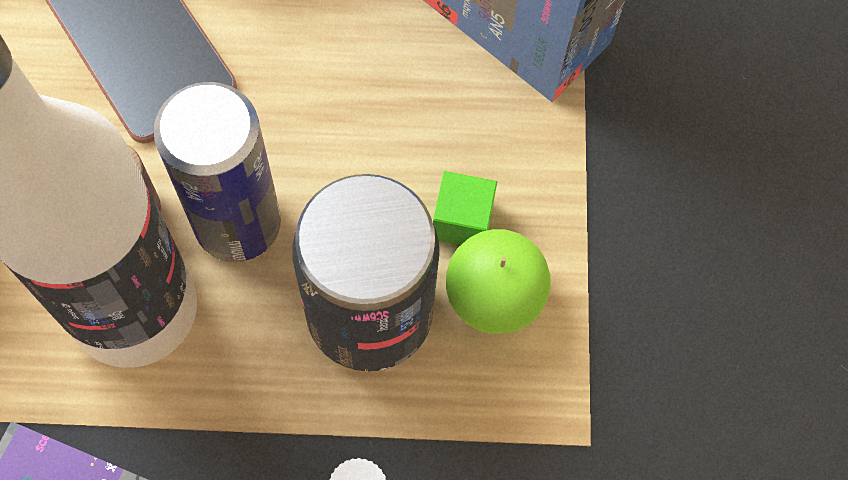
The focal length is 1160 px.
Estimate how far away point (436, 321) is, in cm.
68.9
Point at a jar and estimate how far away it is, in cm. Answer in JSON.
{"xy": [366, 271], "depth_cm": 56.6}
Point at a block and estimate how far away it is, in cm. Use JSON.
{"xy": [463, 207], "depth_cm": 68.0}
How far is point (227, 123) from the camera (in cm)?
58.4
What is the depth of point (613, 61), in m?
0.76
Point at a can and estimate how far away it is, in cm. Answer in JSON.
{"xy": [219, 169], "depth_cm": 57.7}
